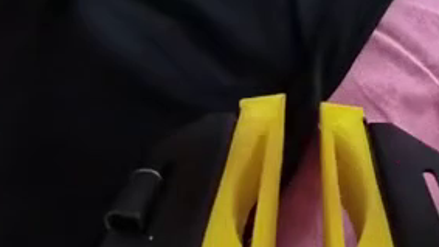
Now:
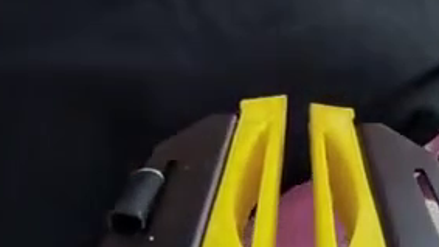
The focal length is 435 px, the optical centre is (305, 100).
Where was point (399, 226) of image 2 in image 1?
on the gripper
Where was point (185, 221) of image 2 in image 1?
on the gripper
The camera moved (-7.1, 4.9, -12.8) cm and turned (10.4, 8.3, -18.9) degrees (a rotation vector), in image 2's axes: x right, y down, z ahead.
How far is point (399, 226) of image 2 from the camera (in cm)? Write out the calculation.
Same point in image 1: it moves with the camera, so can't triangulate
Estimated depth ≈ 8.4 cm
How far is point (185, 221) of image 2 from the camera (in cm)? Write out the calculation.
Same point in image 1: it moves with the camera, so can't triangulate
Estimated depth ≈ 8.3 cm
